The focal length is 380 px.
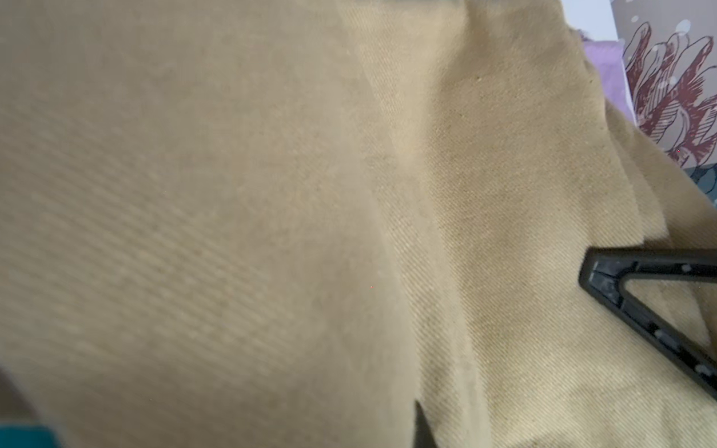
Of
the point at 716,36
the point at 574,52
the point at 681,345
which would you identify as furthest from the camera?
the point at 716,36

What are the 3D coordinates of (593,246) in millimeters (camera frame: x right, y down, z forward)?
(88, 7, 142)

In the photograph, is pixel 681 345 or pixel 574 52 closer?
pixel 681 345

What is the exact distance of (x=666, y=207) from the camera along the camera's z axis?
0.484ft

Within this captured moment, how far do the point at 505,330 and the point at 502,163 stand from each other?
0.059 m

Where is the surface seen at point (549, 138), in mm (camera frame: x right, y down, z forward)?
(76, -32, 148)

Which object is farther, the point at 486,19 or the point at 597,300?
the point at 486,19

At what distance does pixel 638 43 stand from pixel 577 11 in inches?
7.47

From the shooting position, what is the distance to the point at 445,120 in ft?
0.505

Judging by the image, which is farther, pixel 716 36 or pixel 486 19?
pixel 716 36

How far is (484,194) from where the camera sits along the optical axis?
146mm

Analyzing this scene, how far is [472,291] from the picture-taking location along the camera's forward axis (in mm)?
138

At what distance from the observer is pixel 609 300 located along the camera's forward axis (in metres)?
0.137

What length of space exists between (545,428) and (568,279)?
0.049 m

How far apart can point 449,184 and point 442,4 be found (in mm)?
81

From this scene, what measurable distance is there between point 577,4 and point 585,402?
0.516m

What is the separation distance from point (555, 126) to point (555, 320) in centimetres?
7.0

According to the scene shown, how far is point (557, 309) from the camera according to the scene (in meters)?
0.140

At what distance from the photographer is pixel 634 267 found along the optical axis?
0.134 m

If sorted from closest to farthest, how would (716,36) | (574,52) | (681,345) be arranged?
(681,345) → (574,52) → (716,36)

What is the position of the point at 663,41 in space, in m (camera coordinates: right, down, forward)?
(0.465, -0.260, 0.549)

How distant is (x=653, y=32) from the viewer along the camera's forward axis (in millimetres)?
557

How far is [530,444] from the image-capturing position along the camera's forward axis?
0.135 meters
